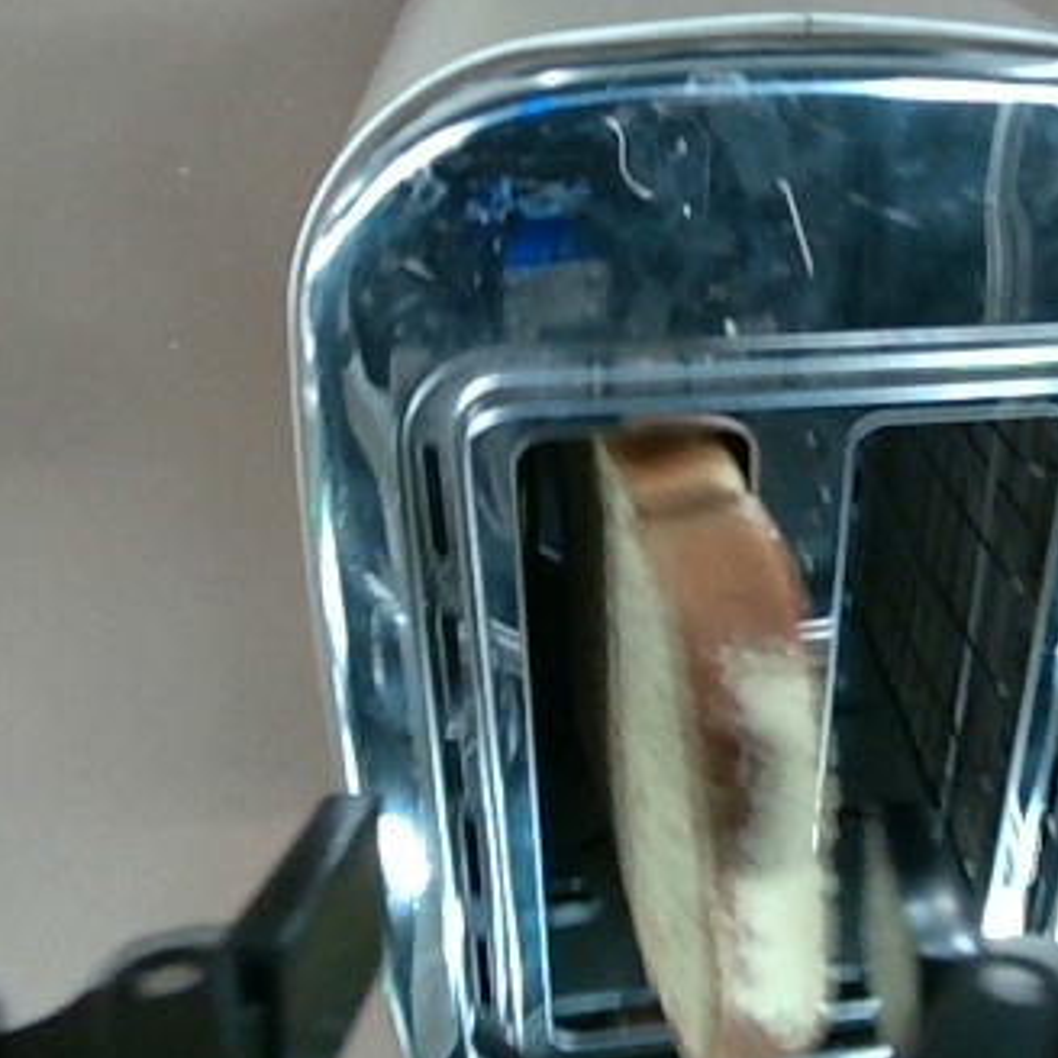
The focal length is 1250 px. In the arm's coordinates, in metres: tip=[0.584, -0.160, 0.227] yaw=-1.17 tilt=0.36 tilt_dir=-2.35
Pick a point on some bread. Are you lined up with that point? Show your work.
Bread: at (711, 759)
Going straight down, the gripper lands at: (611, 673)
Offset right in the image ≈ 0.011 m
Offset up in the image ≈ 0.006 m, after correcting for the viewing angle (in raw pixels, the point is below the landing spot)
Image right, in the arm's axes = (cos(yaw), sin(yaw)) = (cos(-1.17), sin(-1.17)) = (0.390, -0.921)
Image up, in the arm's axes = (-sin(yaw), cos(yaw)) = (0.921, 0.390)
Move = offset right × image right + offset up × image up = 0.011 × (0.390, -0.921) + 0.006 × (0.921, 0.390) = (0.010, -0.008) m
New position = tip + move = (0.584, -0.160) + (0.010, -0.008) = (0.594, -0.168) m
Distance to move = √(0.010² + (-0.008)²) = 0.013 m
Lined up (within 0.02 m)? 0.013 < 0.02, so yes
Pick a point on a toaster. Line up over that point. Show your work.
Toaster: at (778, 272)
Going straight down, the gripper lands at: (611, 673)
Offset right in the image ≈ 0.027 m
Offset up in the image ≈ 0.064 m
Image right, in the arm's axes = (cos(yaw), sin(yaw)) = (cos(-1.17), sin(-1.17)) = (0.390, -0.921)
Image up, in the arm's axes = (-sin(yaw), cos(yaw)) = (0.921, 0.390)
Move = offset right × image right + offset up × image up = 0.027 × (0.390, -0.921) + 0.064 × (0.921, 0.390) = (0.069, 0.000) m
New position = tip + move = (0.584, -0.160) + (0.069, 0.000) = (0.653, -0.160) m
Distance to move = √(0.069² + 0.000²) = 0.069 m
Lined up before moving (within 0.02 m)? 0.069 ≥ 0.02, so no
